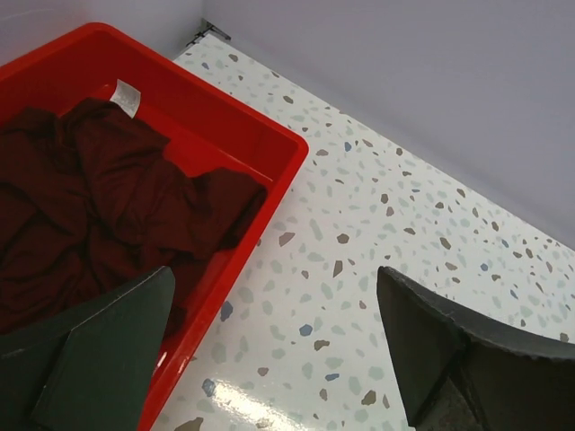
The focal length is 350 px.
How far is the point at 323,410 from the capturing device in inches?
13.45

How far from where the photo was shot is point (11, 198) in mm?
297

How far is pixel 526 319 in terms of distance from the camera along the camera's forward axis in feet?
1.64

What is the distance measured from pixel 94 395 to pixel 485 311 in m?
0.51

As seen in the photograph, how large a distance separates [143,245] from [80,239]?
53mm

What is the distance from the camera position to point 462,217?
56.5 cm

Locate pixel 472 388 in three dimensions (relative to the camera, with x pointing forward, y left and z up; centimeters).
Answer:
(7.3, -3.8, -3.6)

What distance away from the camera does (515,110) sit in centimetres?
52.7

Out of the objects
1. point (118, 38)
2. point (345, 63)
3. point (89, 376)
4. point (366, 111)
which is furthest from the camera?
point (366, 111)

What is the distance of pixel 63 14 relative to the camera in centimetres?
36.5

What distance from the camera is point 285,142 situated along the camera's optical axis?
414 millimetres

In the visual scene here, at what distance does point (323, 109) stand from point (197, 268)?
0.36 meters

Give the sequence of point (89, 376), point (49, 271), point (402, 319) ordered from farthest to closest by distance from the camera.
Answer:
point (49, 271) > point (402, 319) > point (89, 376)

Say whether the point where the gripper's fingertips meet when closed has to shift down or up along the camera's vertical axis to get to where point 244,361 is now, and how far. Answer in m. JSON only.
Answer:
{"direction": "down", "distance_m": 0.115}

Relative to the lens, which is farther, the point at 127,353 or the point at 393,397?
the point at 393,397

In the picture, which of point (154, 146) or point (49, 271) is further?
point (154, 146)

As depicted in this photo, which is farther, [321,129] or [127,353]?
[321,129]

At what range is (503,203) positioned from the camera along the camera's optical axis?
0.63 meters

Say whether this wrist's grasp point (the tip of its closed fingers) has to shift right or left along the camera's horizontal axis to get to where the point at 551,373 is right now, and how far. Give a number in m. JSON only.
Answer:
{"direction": "right", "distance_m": 0.046}

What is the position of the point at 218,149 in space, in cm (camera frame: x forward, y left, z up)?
(45.7, 9.7, 9.0)

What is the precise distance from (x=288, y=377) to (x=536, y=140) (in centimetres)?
52.0

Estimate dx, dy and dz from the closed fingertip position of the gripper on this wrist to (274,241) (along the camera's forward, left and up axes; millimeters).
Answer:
(274, 14, -3)

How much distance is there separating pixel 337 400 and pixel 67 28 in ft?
1.60

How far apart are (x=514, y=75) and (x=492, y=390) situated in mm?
563

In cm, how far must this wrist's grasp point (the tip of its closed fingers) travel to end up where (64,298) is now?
23.1

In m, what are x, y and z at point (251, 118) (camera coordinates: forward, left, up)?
(0.408, 0.049, 0.117)

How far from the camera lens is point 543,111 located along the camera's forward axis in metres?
0.51
